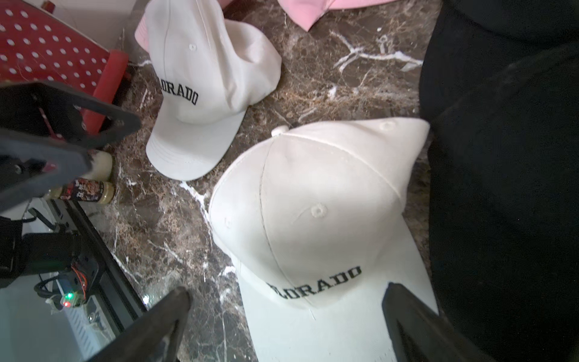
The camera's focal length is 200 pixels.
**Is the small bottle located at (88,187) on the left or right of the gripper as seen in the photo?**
That's left.

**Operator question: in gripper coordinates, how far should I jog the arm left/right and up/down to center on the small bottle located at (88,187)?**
You'd move 0.34 m to the left and 0.07 m down.

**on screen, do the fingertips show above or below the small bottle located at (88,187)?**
The fingertips appear below the small bottle located at (88,187) in the camera image.

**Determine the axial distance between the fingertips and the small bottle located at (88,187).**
About 0.23 m along the axis.

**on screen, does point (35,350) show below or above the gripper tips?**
Point (35,350) appears below the gripper tips in the image.

